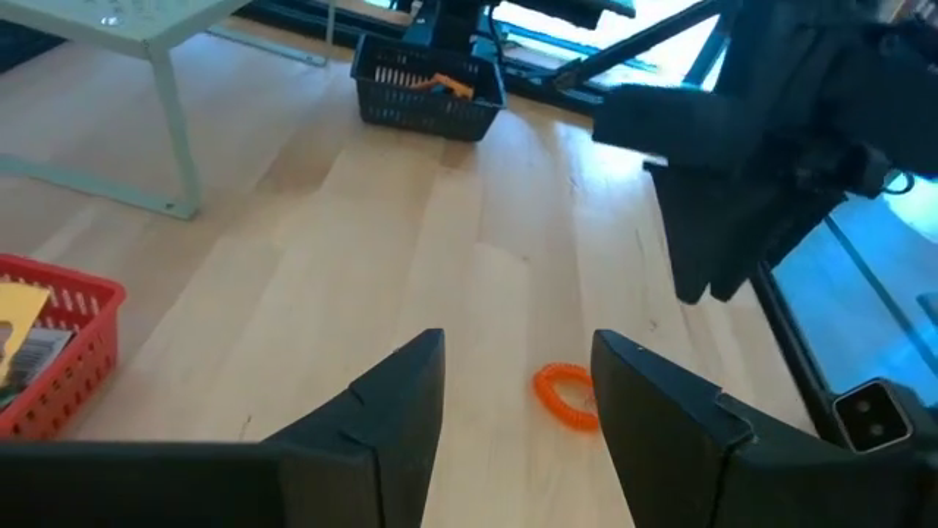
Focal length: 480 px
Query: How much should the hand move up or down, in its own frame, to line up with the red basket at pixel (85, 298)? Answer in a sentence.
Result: The up/down move of the end effector in its own frame that lines it up with the red basket at pixel (85, 298) is 4.0 cm down.
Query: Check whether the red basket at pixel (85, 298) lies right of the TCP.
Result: Nope
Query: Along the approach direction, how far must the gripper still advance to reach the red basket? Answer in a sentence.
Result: Only counting the approach direction, the red basket is forward of the fingertip plane by 12.0 cm.
